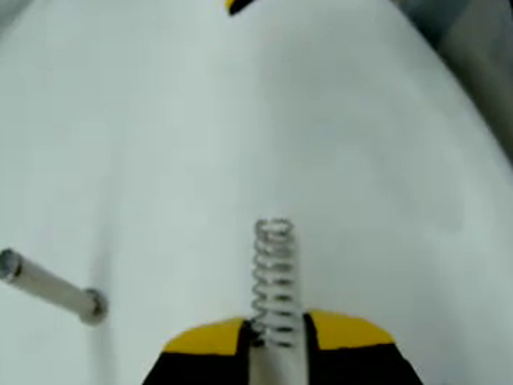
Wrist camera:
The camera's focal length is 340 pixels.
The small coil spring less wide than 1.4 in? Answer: yes
